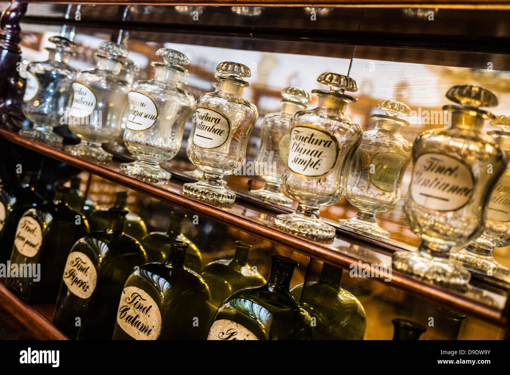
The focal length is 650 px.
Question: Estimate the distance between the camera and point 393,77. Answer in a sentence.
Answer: It's about 1033 mm away.

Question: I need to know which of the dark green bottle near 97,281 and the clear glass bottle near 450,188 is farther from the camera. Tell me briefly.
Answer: Farther: the dark green bottle

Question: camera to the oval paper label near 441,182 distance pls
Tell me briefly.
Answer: 713 mm or so.

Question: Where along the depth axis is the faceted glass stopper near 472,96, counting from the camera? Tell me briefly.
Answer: 717 mm, roughly.

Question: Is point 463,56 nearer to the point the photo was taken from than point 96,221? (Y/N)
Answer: Y

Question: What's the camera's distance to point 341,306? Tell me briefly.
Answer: About 912 mm from the camera.

